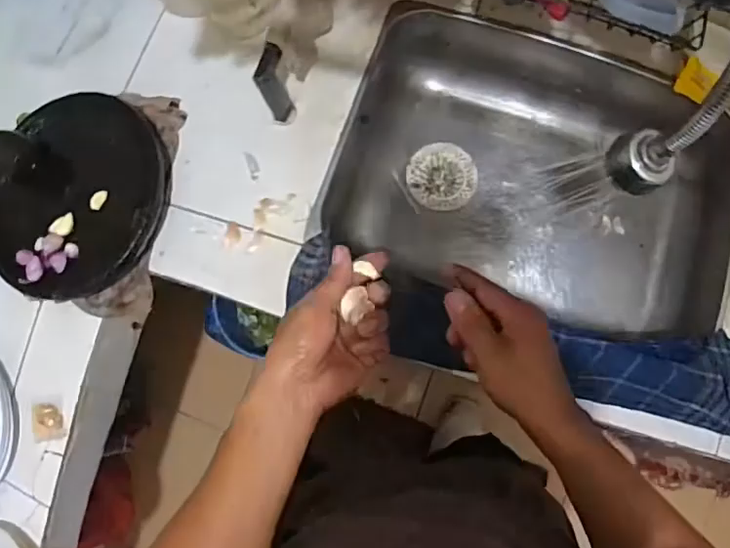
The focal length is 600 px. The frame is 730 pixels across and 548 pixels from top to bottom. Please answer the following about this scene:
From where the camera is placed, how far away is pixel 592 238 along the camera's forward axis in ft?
2.44

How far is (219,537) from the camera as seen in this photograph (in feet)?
1.28

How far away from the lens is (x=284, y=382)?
433 mm

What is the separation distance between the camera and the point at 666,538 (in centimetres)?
34.8

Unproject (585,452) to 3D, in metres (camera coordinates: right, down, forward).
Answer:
(0.148, 0.119, 0.370)

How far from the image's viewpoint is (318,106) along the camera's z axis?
2.192 ft

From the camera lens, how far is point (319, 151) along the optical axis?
25.92 inches

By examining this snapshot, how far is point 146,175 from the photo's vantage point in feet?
2.08

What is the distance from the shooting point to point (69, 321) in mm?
650

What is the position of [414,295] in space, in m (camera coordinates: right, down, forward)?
(0.049, 0.021, 0.593)

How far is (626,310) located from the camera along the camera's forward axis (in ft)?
2.36

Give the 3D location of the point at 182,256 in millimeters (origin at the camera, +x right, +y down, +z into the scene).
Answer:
(-201, -19, 644)
